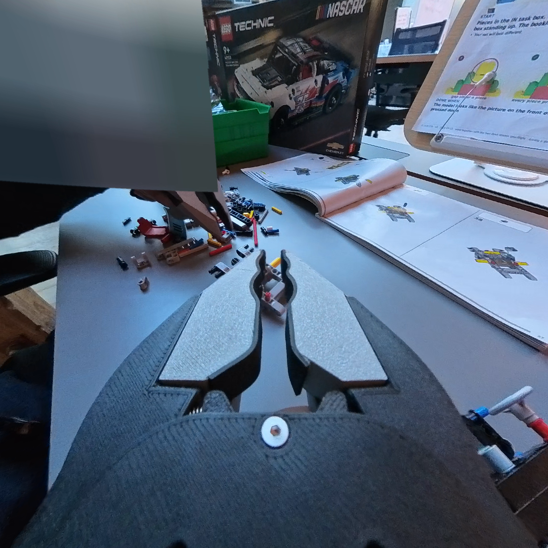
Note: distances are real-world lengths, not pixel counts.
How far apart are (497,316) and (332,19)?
547 millimetres

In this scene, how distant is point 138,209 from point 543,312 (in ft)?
1.741

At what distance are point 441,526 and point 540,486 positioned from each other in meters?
0.105

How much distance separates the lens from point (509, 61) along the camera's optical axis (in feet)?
1.026

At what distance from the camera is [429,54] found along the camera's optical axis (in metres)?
1.332

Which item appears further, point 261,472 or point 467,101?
point 467,101

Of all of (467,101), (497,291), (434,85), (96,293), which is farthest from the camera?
(434,85)

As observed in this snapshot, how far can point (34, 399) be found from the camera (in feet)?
0.750

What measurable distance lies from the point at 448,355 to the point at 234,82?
0.757 meters

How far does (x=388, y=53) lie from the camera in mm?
2178

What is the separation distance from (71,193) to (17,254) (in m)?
0.126

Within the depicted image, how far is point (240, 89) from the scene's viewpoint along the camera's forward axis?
61.3 cm

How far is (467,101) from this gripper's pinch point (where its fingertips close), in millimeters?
424

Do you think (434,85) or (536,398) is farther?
(434,85)

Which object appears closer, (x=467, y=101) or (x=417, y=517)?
(x=417, y=517)

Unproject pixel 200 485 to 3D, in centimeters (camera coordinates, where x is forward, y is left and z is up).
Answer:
(4.2, 1.4, -3.9)

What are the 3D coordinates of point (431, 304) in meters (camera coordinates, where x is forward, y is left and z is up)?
(0.220, -0.150, -0.029)

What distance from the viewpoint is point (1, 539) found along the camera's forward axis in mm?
147

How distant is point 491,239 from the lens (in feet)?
0.917

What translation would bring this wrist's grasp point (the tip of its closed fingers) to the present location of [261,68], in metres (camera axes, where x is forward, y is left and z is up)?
(0.395, 0.031, 0.477)

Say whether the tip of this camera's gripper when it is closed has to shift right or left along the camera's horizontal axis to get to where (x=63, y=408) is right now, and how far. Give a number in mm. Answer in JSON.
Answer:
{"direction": "left", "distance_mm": 155}

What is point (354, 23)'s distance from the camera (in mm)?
399

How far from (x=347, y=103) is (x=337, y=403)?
1.894 ft

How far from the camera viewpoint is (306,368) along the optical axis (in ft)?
0.225

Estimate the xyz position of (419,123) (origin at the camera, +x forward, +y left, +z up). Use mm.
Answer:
(385, -243, 252)

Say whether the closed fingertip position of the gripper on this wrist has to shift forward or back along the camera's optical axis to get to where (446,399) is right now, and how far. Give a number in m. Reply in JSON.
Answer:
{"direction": "back", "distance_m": 0.093}

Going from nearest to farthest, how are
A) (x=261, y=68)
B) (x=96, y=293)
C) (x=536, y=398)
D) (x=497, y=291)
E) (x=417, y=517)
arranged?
(x=417, y=517) → (x=536, y=398) → (x=497, y=291) → (x=96, y=293) → (x=261, y=68)
